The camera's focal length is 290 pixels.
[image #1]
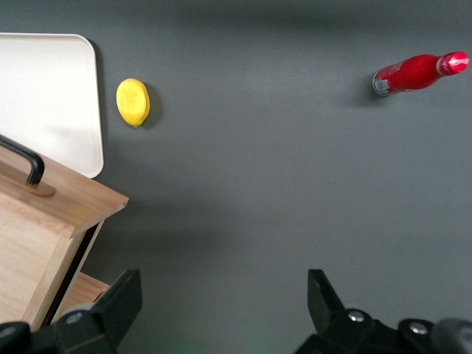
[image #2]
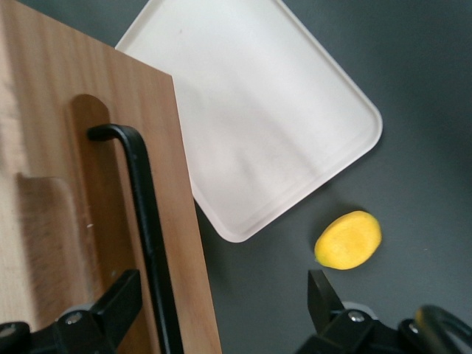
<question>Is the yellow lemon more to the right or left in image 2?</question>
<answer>Right.</answer>
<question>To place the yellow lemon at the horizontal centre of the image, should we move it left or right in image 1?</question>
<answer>Right.</answer>
